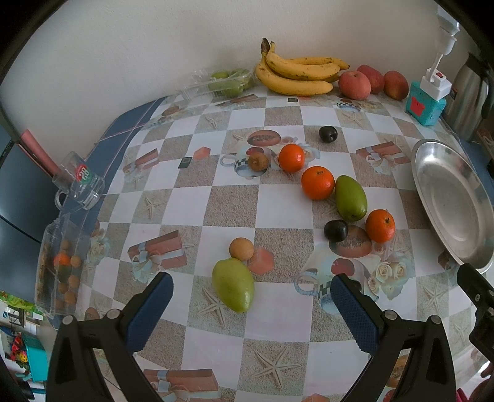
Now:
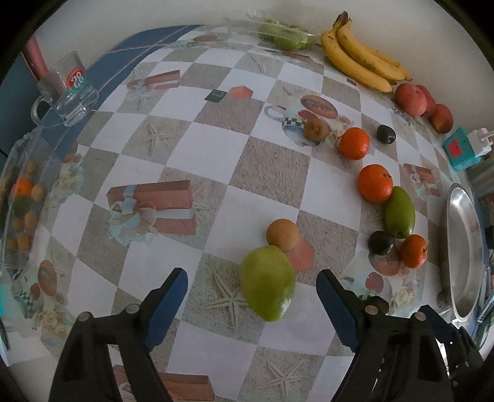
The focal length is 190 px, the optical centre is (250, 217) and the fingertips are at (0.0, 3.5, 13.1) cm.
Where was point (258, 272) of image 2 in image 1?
[218, 277]
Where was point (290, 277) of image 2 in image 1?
[241, 275]
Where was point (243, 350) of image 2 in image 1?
[233, 344]
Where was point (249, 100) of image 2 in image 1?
[208, 158]
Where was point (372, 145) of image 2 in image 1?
[317, 150]
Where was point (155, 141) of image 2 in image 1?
[151, 209]
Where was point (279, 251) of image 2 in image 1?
[235, 260]
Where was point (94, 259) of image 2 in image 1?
[126, 297]
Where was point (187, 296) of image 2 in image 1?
[188, 307]
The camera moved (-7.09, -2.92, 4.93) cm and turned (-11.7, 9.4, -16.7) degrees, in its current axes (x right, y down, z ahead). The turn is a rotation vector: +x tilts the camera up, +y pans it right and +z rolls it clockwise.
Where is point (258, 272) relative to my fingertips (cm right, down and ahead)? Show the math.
In image 1: (218, 277)
Lens distortion: small
Corrected for the turn = (218, 277) rotated by (11.7, -9.4, 16.7) degrees = (176, 222)
Shift in x = 176 - 258 = -82 px
Pixels from centre = 176 - 250 = -74 px
Depth = (focal length × move right - pixels from centre × move ahead) / shift = (190 × (-7.09) - (-74) × 4.93) / (-82) = (-1347.1 - (-364.82)) / (-82) = -982.28 / (-82) = 12.0 cm
Right of the camera = (x - centre x) × depth / focal length = (258 - 250) × 12.0 / 190 = 0.5 cm
Down from the camera = (y - centre y) × depth / focal length = (272 - 217) × 12.0 / 190 = 3.5 cm
Offset = (right, down, depth) - fingertips = (0.5, 3.5, 12.0) - (0.0, 3.5, 13.1) = (0.5, 0.0, -1.1) cm
Between the fingers? yes
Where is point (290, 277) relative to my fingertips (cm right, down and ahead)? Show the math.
In image 1: (241, 275)
Lens distortion: small
Corrected for the turn = (241, 275) rotated by (11.7, -9.4, 16.7) degrees = (200, 227)
Shift in x = 200 - 290 = -90 px
Pixels from centre = 200 - 250 = -50 px
Depth = (focal length × move right - pixels from centre × move ahead) / shift = (190 × (-7.09) - (-50) × 4.93) / (-90) = (-1347.1 - (-246.5)) / (-90) = -1100.6 / (-90) = 12.2 cm
Right of the camera ≈ 2.7 cm
Down from the camera ≈ 4.1 cm
Offset = (right, down, depth) - fingertips = (2.7, 4.1, 12.2) - (0.0, 3.5, 13.1) = (2.7, 0.6, -0.9) cm
Between the fingers? maybe
